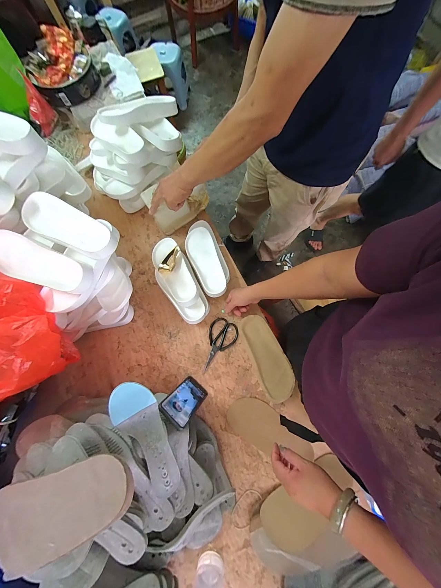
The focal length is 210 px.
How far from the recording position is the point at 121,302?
0.591 meters

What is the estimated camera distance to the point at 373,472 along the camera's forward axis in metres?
0.203

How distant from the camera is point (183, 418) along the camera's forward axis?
48.2cm

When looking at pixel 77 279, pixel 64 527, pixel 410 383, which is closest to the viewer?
pixel 410 383

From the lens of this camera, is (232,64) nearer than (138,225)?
No

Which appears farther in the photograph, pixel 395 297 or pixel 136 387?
pixel 136 387

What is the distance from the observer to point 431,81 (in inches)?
22.00

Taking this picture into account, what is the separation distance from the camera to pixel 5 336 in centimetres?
35.1

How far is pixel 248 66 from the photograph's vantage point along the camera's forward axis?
1.931ft

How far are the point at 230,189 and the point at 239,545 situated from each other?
1824 mm

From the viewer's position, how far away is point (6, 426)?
43.7 centimetres

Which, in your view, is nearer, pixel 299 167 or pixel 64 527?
pixel 64 527

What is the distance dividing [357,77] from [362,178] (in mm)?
1108

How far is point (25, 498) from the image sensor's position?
1.045ft

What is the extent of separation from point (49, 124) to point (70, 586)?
138.7cm

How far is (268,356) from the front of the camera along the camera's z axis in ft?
1.995

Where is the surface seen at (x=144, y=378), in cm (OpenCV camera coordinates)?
(-23.2, 25.6, 63.2)

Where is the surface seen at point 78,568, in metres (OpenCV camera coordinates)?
(-0.251, 0.485, 0.368)

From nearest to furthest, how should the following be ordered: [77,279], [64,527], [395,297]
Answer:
1. [395,297]
2. [64,527]
3. [77,279]

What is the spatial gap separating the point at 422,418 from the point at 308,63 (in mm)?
456

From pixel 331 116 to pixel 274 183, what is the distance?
28.3cm

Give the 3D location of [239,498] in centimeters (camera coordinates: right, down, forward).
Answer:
(5.0, 53.1, 54.0)

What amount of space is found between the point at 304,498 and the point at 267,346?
1.052 feet
